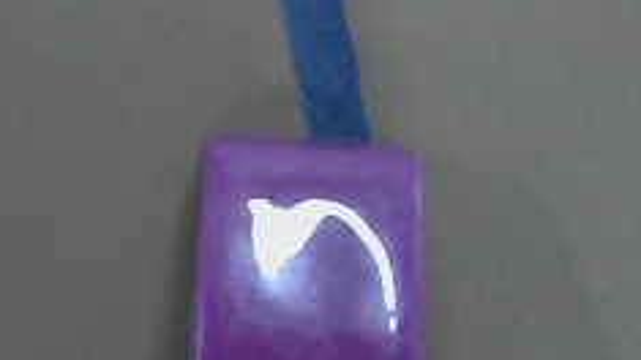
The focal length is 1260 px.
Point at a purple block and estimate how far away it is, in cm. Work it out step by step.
Pixel: (309, 230)
Edge pixels: (197, 274), (423, 285)
Apparent size = √((423 - 197)² + (285 - 274)²) = 226 px
Actual size ≈ 3.2 cm
Distance from the camera = focal length × actual size / apparent size = 1260 × 3.2 / 226 = 17.8 cm
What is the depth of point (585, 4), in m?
0.20
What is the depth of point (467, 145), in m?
0.20
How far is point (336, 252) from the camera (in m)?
0.18
